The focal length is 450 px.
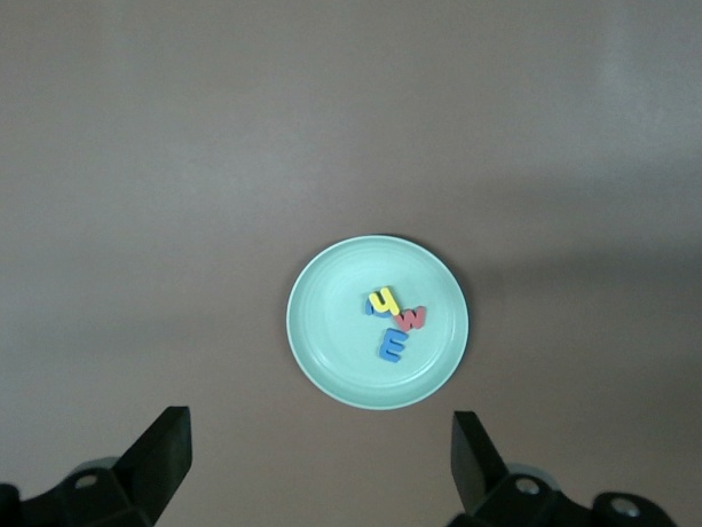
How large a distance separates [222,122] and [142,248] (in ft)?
0.586

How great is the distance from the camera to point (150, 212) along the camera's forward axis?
519 mm

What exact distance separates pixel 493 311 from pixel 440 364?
0.084m

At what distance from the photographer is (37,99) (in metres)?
0.510

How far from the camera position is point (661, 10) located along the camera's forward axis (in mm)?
427

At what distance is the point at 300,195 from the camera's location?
496mm

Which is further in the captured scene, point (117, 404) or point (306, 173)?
point (117, 404)

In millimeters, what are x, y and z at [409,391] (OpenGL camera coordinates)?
(67, -146, -507)

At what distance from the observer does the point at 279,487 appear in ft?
1.852

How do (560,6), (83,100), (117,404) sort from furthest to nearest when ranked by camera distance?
(117,404) → (83,100) → (560,6)

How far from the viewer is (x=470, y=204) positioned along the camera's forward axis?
47.8 centimetres

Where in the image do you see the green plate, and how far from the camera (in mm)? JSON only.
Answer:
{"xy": [324, 329], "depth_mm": 517}

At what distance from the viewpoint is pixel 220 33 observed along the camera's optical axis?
18.72 inches

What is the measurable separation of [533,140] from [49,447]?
716 millimetres

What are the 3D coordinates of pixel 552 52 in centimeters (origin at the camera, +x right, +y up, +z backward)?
(20.3, 21.2, -44.3)

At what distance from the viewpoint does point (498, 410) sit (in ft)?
1.689

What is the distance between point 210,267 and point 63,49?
29.3cm

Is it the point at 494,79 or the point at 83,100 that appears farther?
the point at 83,100
